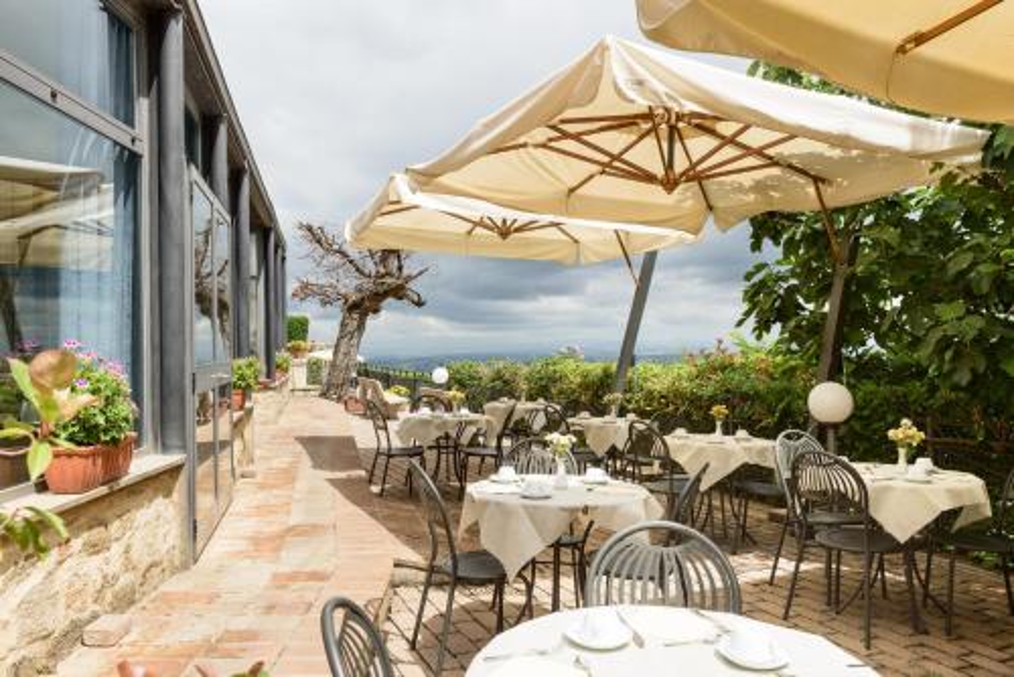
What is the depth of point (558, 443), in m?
4.047
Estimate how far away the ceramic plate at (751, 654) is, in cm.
173.5
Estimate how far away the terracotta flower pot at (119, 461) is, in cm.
324.6
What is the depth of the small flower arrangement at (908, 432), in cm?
451.6
